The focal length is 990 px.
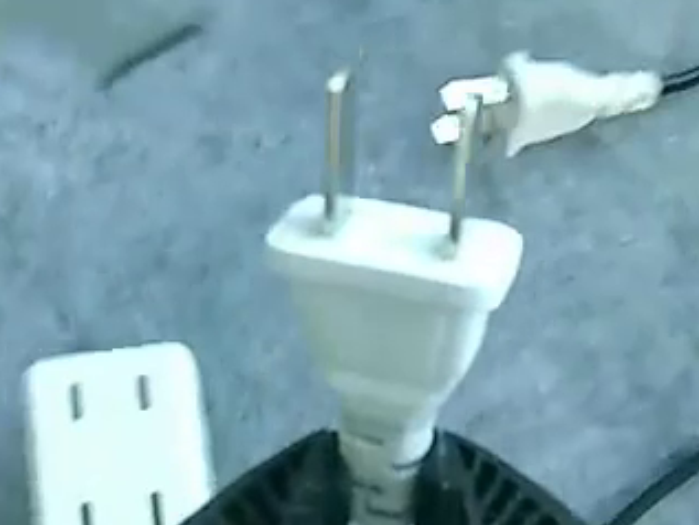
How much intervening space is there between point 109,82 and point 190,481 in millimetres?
97

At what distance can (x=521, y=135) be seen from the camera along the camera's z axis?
8.66 inches

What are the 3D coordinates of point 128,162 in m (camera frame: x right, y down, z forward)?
(-0.048, -0.022, 0.223)

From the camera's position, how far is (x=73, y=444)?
183 mm

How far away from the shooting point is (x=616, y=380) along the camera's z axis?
0.679 ft

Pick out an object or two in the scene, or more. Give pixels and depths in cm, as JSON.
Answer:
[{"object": "white two-prong plug", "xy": [393, 292], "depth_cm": 9.5}, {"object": "white socket block", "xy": [117, 468], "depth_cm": 18.1}, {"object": "loose plug", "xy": [552, 100], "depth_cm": 21.5}]

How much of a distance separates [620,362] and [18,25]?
0.154m

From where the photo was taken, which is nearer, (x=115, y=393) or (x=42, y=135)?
(x=115, y=393)

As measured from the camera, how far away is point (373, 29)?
0.238 metres

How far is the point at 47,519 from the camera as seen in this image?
0.583ft

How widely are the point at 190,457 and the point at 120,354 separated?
24mm

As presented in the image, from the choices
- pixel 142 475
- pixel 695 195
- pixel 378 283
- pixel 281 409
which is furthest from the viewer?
pixel 695 195

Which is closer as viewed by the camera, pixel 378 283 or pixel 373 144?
pixel 378 283

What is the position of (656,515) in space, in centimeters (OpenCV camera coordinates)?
(6.2, 5.2, 19.7)

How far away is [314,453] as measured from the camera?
0.117m

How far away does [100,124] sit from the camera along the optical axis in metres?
0.226

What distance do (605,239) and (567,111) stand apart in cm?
3.0

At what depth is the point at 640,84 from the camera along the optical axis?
0.225 metres
